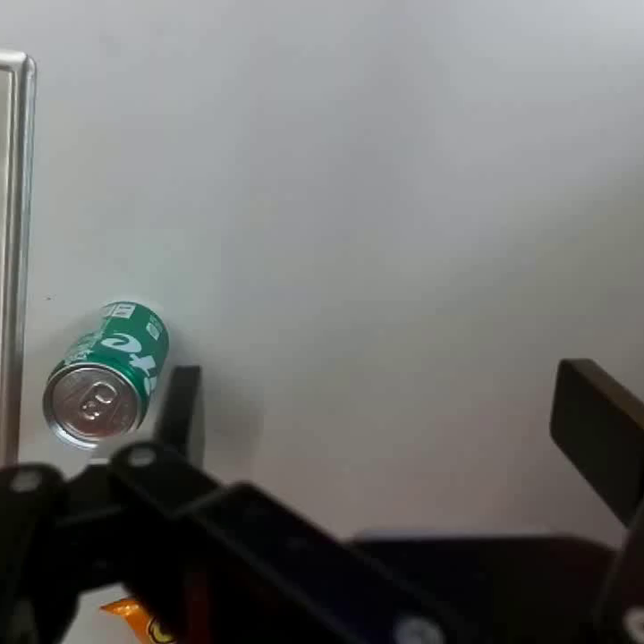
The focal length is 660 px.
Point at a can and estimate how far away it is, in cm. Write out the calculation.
Location: (104, 377)
Endpoints: (70, 348), (149, 404)
Apparent span = √((149 - 70)² + (404 - 348)²) = 97 px
Real span ≈ 5.4 cm
Depth = focal length · real span / apparent span = 660 · 5.4 / 97 = 36.7 cm
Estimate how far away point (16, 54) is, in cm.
39.2
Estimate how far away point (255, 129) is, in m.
0.40
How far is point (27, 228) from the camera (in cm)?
42.9
